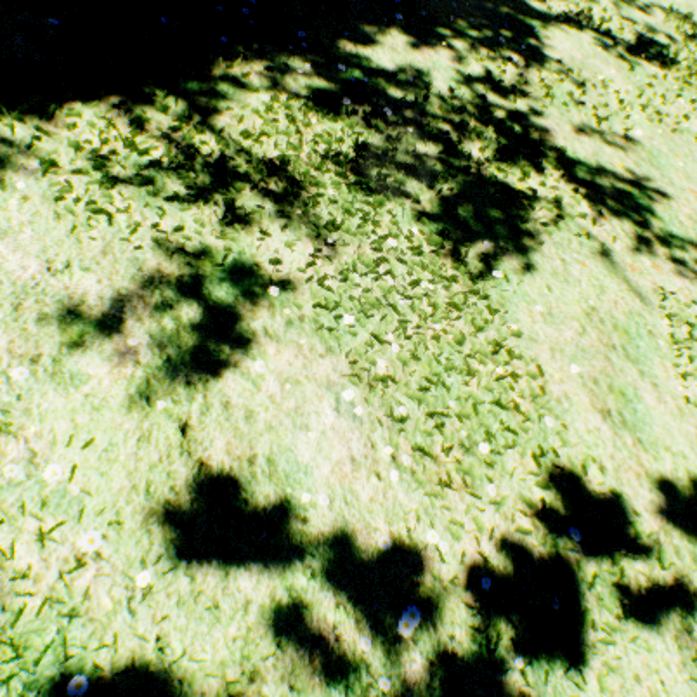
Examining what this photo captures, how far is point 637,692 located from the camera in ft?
11.7

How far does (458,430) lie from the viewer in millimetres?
3982

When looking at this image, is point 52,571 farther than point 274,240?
No

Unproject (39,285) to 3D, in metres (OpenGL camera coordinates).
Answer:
(-1.93, 0.41, -3.50)

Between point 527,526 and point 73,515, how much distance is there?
9.01ft

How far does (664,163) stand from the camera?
7.01m

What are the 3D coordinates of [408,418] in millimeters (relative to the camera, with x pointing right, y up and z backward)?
(422, -462, -3926)

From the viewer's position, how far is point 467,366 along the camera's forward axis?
428 cm

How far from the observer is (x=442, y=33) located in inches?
267

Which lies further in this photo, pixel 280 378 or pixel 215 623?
pixel 280 378

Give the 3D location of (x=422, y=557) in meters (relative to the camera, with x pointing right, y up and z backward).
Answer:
(0.45, -1.23, -3.52)

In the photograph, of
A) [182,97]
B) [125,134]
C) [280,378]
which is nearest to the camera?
[280,378]

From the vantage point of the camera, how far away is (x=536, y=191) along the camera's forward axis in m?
5.67

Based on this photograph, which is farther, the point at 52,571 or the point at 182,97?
the point at 182,97

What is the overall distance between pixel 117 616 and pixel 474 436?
7.88ft

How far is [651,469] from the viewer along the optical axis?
4431 mm

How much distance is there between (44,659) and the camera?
2740 millimetres

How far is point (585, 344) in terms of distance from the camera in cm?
486

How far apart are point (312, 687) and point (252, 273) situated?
2.52 metres

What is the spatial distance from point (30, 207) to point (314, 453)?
8.27ft

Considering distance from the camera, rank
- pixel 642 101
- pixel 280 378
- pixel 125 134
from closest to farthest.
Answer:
pixel 280 378
pixel 125 134
pixel 642 101

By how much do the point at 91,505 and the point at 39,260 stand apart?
1.60 meters

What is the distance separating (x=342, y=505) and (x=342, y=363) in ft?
3.13
